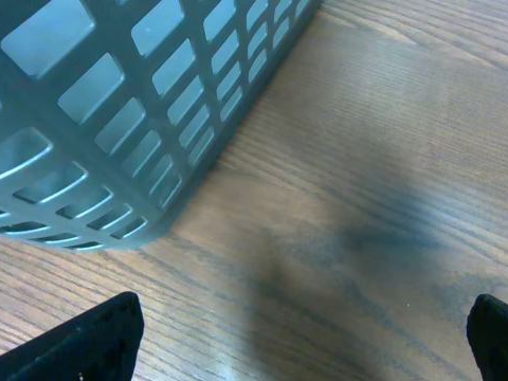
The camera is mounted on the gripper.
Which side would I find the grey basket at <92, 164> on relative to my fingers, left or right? To line up with the grey basket at <92, 164>, the gripper must shift left.
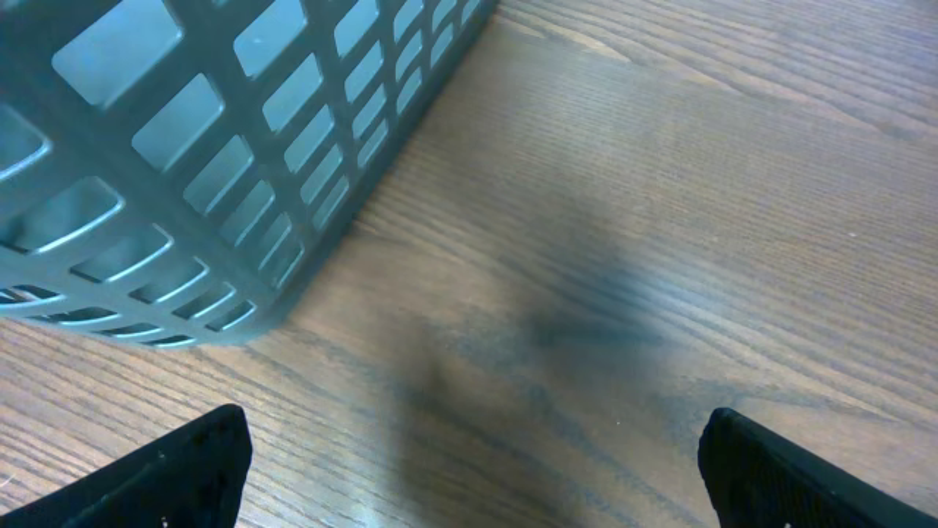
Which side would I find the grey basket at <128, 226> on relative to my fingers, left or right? To line up with the grey basket at <128, 226>, the gripper must shift left.
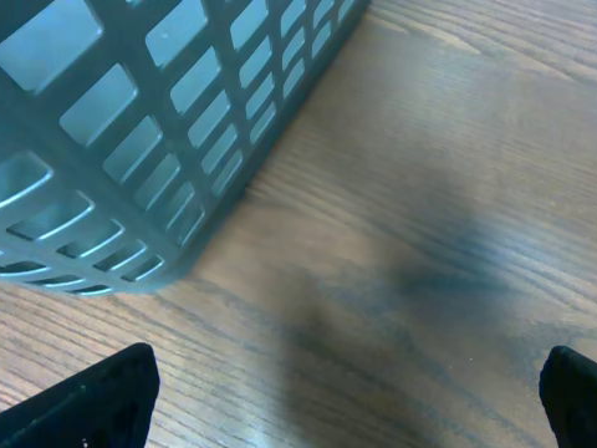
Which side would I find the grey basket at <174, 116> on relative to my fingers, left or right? To line up with the grey basket at <174, 116>, the gripper must shift left.
